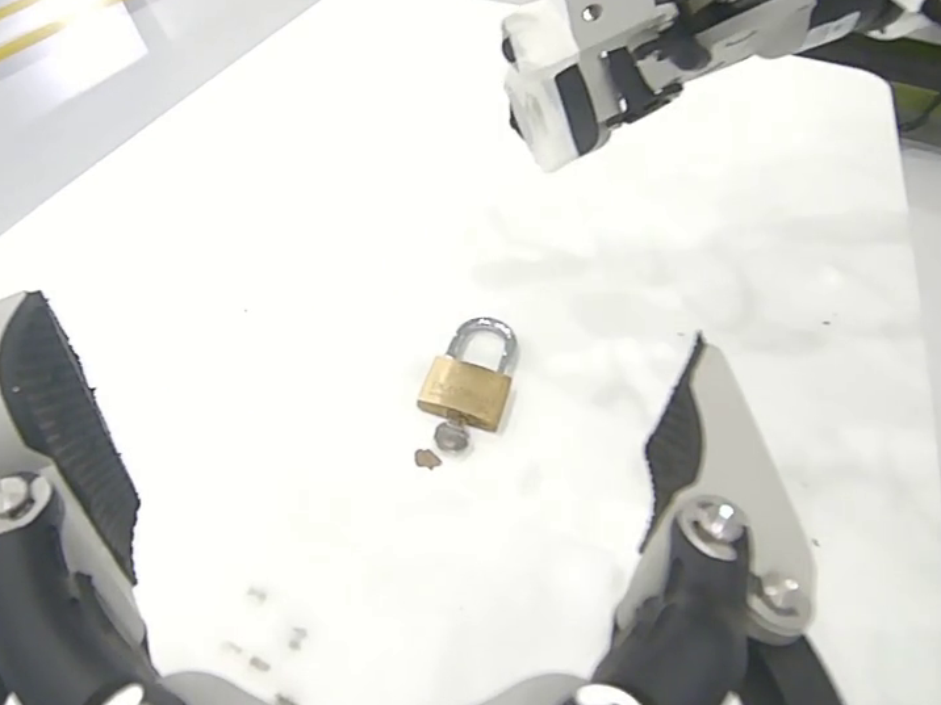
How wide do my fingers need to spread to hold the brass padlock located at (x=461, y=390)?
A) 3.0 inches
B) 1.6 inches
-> B) 1.6 inches
